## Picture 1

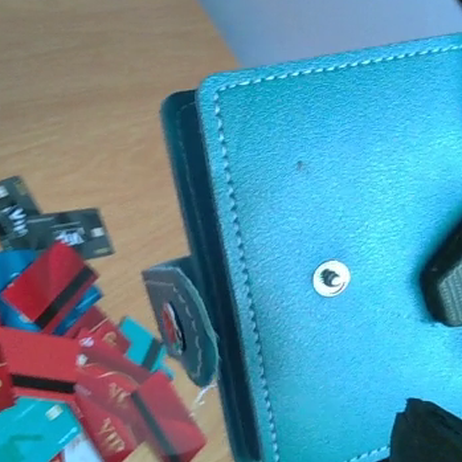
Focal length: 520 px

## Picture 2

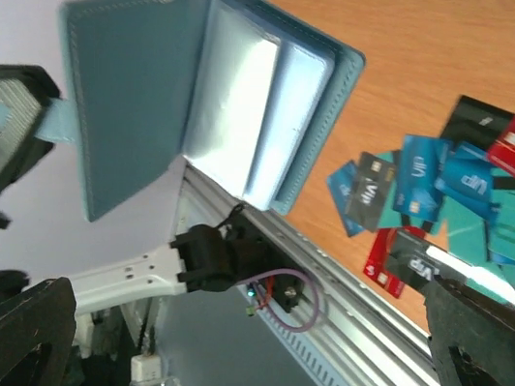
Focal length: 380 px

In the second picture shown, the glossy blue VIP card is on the right.
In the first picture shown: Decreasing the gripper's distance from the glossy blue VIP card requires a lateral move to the left.
